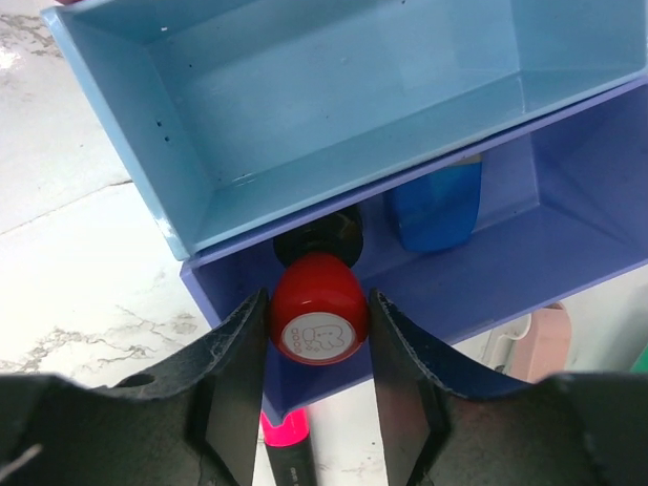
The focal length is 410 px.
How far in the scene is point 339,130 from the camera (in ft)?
0.63

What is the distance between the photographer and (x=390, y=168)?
0.13 metres

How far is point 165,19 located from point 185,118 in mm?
44

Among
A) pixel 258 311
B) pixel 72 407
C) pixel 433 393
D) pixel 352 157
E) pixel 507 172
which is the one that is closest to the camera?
pixel 72 407

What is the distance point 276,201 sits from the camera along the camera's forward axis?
143 millimetres

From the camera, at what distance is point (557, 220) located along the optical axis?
20.3cm

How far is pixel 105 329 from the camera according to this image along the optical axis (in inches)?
8.44

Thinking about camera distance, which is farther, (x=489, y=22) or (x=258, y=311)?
(x=489, y=22)

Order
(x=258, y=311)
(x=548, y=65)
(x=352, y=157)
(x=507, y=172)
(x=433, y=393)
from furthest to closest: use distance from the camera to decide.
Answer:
(x=507, y=172) > (x=548, y=65) > (x=352, y=157) > (x=258, y=311) > (x=433, y=393)

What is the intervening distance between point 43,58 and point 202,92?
65 millimetres

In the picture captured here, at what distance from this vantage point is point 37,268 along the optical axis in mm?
198

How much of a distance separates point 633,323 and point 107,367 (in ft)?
1.07

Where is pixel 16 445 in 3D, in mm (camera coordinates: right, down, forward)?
(-24, 16, 31)

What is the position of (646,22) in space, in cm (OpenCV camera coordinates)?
(10.4, -7.1, 13.3)

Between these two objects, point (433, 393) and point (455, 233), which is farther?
point (455, 233)

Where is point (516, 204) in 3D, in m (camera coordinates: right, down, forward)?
(0.103, -0.021, 0.220)

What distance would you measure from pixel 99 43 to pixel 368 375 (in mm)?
143

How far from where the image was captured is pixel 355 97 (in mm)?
189

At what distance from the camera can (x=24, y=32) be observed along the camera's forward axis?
0.543 ft

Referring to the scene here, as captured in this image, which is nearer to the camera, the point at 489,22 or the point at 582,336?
the point at 489,22

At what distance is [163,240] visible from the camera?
0.666 ft

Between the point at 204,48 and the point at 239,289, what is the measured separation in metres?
0.10

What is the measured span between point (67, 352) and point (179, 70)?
15.7cm
